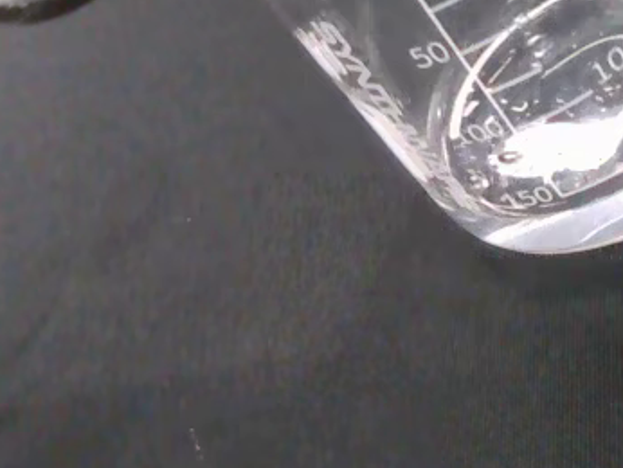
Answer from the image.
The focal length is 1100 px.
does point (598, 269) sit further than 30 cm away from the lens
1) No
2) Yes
1)
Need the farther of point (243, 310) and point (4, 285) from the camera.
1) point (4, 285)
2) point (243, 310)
1)
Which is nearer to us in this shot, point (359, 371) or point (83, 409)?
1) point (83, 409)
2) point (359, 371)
2)
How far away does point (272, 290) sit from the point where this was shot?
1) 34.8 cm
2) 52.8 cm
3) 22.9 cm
3)
